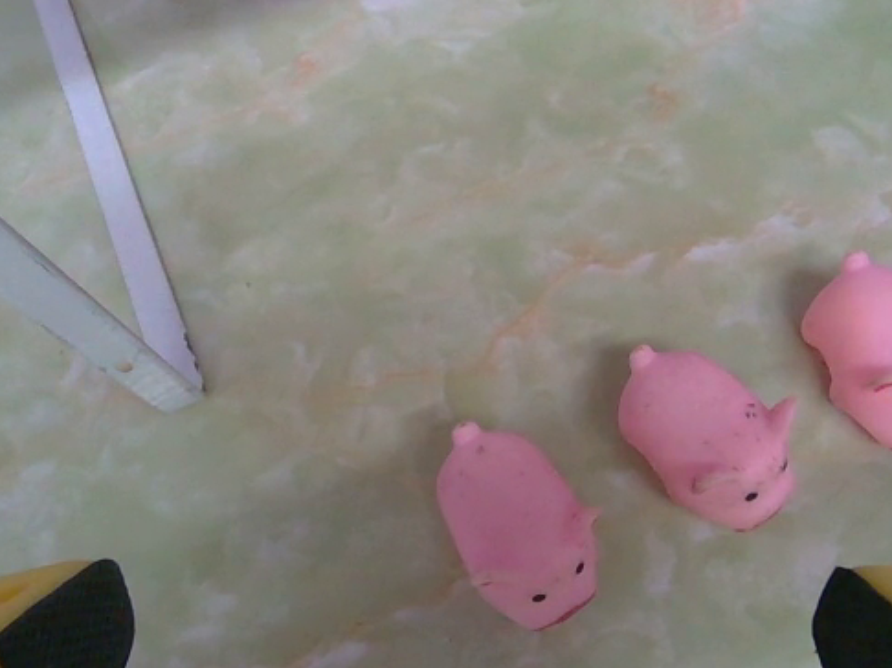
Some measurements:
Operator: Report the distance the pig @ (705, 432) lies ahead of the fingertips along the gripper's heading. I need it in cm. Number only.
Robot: 6.6
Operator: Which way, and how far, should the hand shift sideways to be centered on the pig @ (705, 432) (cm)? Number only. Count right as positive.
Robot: +5.3
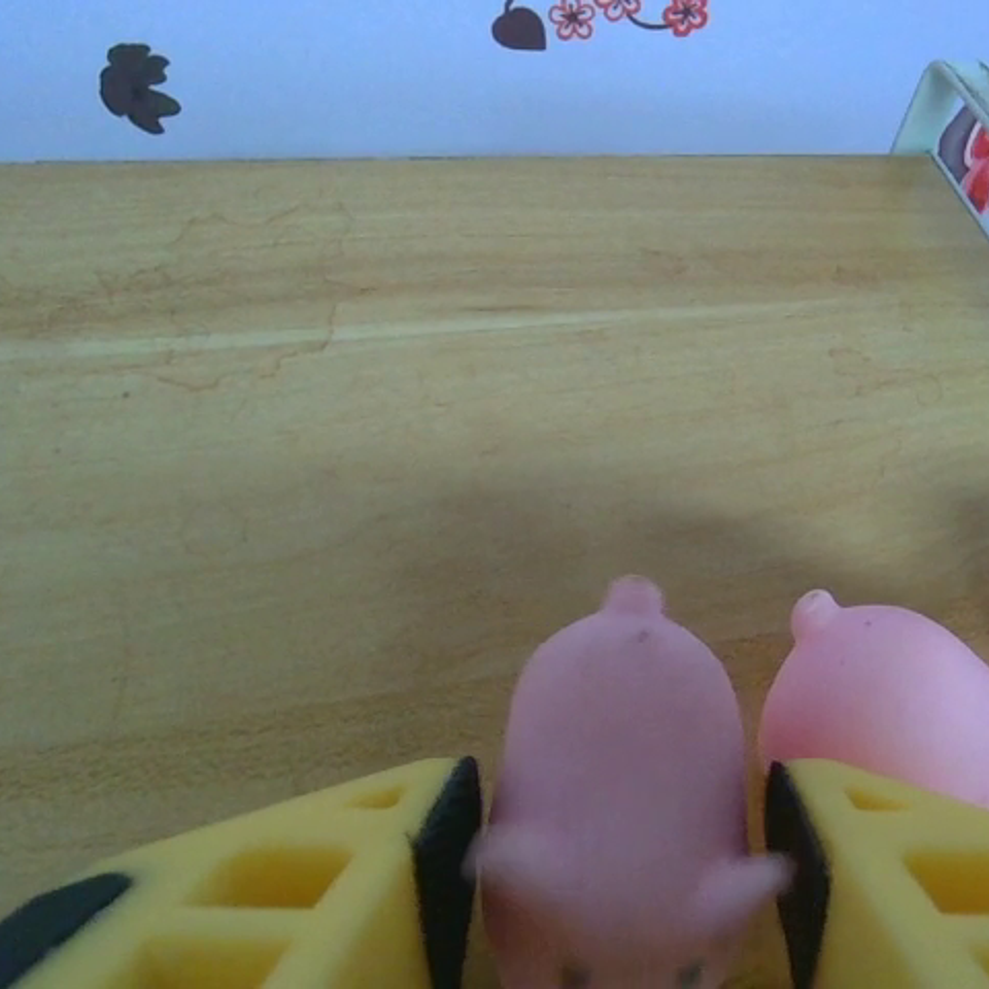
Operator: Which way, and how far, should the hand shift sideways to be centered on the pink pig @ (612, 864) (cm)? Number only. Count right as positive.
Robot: -0.1
